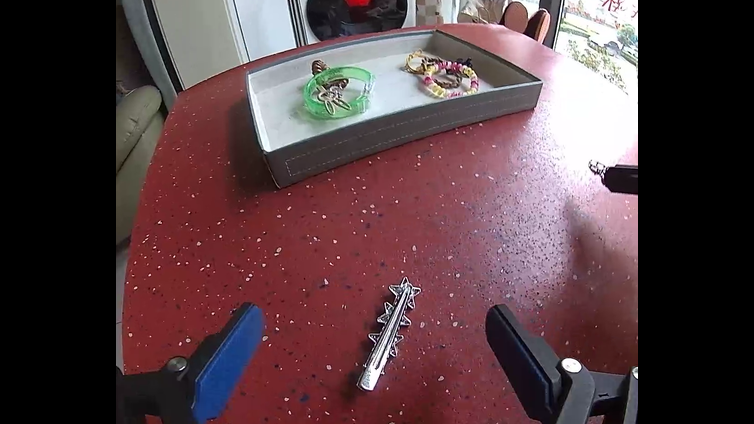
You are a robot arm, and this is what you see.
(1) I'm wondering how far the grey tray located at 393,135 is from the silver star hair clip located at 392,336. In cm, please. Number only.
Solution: 14.9
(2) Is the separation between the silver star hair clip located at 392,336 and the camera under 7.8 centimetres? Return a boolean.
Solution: False
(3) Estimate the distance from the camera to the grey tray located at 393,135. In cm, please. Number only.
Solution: 21.4
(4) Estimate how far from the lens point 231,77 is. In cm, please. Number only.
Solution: 39.5
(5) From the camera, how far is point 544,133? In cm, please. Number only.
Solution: 24.2
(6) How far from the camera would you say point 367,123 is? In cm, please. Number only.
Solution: 19.5
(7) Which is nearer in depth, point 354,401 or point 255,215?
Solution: point 354,401
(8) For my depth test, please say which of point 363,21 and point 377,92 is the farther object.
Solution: point 363,21
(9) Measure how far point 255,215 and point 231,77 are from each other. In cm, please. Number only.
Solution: 35.3
